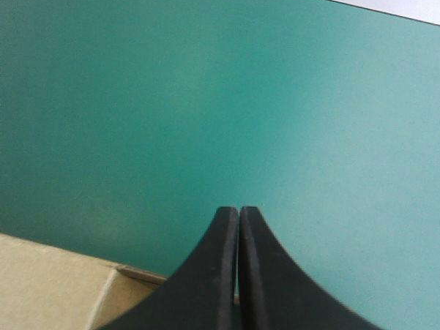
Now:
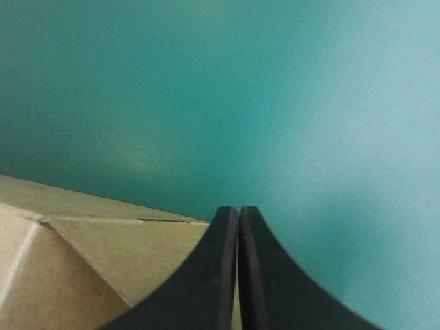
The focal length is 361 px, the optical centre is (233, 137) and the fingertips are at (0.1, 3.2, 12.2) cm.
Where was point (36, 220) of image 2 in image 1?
[114, 267]
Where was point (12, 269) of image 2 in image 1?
[95, 305]
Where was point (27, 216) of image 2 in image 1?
[107, 265]
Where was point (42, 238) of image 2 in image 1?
[117, 282]
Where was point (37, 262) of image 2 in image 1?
[112, 300]
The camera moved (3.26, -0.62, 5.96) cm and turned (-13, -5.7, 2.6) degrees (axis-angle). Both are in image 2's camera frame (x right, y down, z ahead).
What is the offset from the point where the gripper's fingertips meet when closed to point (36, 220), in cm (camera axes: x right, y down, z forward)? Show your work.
Same point in image 1: (114, 267)
Lens distortion: small
Without the rotation = (114, 267) rotated by (13, 5.7, -2.6) degrees = (162, 182)
Parallax in x = 162 - 36 = 126 px
Pixels from centre = 162 - 233 = -71 px
Depth = (focal length * move right - pixels from centre * move ahead) / parallax = (361 * 3.26 - (-71) * 5.96) / 126 = (1176.86 - (-423.16)) / 126 = 1600.02 / 126 = 12.7 cm
Right of the camera = (x - centre x) * depth / focal length = (36 - 233) * 12.7 / 361 = -6.9 cm
Down from the camera = (y - centre y) * depth / focal length = (220 - 137) * 12.7 / 361 = 2.9 cm
From the fingertips = (right, down, depth) - fingertips = (-6.9, 2.9, 12.7) - (0.1, 3.2, 12.2) = (-7.0, -0.3, 0.5) cm
Between the fingers? no
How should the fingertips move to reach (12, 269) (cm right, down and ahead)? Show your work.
Same point in image 1: (95, 305)
Lens distortion: small
Without the rotation = (95, 305) rotated by (13, 5.7, -2.6) degrees = (148, 215)
Parallax in x = 148 - 12 = 136 px
Pixels from centre = 148 - 233 = -85 px
Depth = (focal length * move right - pixels from centre * move ahead) / parallax = (361 * 3.26 - (-85) * 5.96) / 136 = (1176.86 - (-506.6)) / 136 = 1683.46 / 136 = 12.4 cm
Right of the camera = (x - centre x) * depth / focal length = (12 - 233) * 12.4 / 361 = -7.6 cm
Down from the camera = (y - centre y) * depth / focal length = (269 - 137) * 12.4 / 361 = 4.5 cm
From the fingertips = (right, down, depth) - fingertips = (-7.6, 4.5, 12.4) - (0.1, 3.2, 12.2) = (-7.7, 1.3, 0.2) cm
Between the fingers? no
